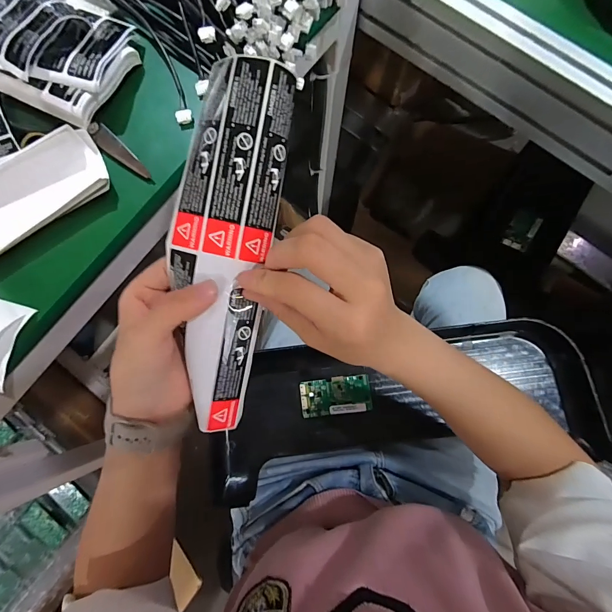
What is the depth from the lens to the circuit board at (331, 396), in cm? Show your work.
Edge pixels: (299, 399), (371, 391)
True span across the view ≈ 9.9 cm
Span in pixels = √((371 − 299)² + (399 − 391)²) = 72 px
Focal length ≈ 350 px
Distance from the camera = focal length × true span / span in pixels = 350 × 9.9 / 72 = 48.1 cm
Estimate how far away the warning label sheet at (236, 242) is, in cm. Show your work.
Edge pixels: (264, 57), (200, 427)
True span across the view ≈ 25.2 cm
Span in pixels = √((264 − 200)² + (427 − 57)²) = 375 px
Distance from the camera = focal length × true span / span in pixels = 350 × 25.2 / 375 = 23.5 cm
